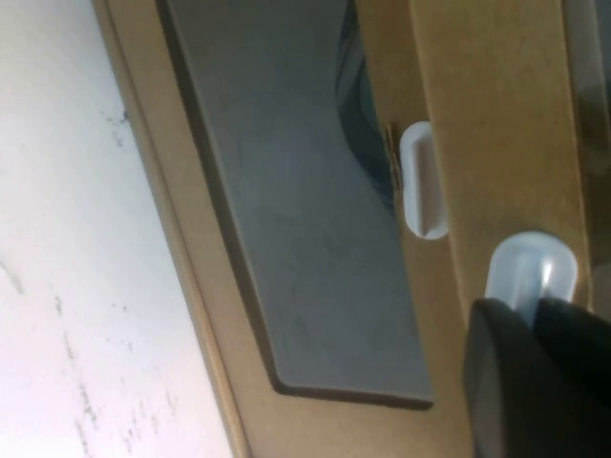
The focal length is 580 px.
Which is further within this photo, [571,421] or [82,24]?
[82,24]

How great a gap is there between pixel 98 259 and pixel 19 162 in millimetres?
46

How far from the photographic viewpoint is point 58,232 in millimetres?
207

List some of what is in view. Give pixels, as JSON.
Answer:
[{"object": "dark window", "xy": [286, 210]}]

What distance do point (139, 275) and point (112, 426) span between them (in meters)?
0.059

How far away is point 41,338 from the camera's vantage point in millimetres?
199

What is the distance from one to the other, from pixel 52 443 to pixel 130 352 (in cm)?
4.4

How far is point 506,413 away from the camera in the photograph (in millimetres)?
78

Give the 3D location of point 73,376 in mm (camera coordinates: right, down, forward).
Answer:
(-80, 51, 208)

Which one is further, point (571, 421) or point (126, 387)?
point (126, 387)

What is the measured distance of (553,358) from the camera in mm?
92

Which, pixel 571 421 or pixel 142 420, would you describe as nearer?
pixel 571 421

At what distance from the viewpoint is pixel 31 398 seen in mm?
194

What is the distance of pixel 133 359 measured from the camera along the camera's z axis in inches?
9.14

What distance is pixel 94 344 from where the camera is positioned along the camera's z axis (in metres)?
0.217

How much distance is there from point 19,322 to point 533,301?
159 millimetres

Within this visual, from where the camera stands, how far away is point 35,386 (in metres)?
0.196

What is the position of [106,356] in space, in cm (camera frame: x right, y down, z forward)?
(-7.3, 4.6, 22.1)
